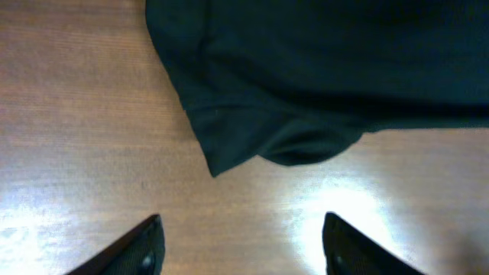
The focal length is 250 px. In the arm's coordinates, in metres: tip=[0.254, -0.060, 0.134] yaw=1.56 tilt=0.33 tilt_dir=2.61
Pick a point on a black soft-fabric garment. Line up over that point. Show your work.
Black soft-fabric garment: at (299, 73)
Spot straight below the gripper: (219, 151)
Gap right in the picture ≈ 0.077 m
Gap up in the picture ≈ 0.070 m
Picture right, in the arm's axes = (cos(yaw), sin(yaw)) = (cos(1.56), sin(1.56)) = (0.011, 1.000)
Picture up, in the arm's axes = (-sin(yaw), cos(yaw)) = (-1.000, 0.011)
Move = gap right * picture right + gap up * picture up = 0.077 * (0.011, 1.000) + 0.070 * (-1.000, 0.011) = (-0.069, 0.078) m
New position = tip + move = (0.254, -0.060) + (-0.069, 0.078) = (0.185, 0.018) m
Distance to move = sqrt((-0.069)^2 + 0.078^2) = 0.104 m
Already lined up (within 0.02 m)? 0.104 >= 0.02, so no
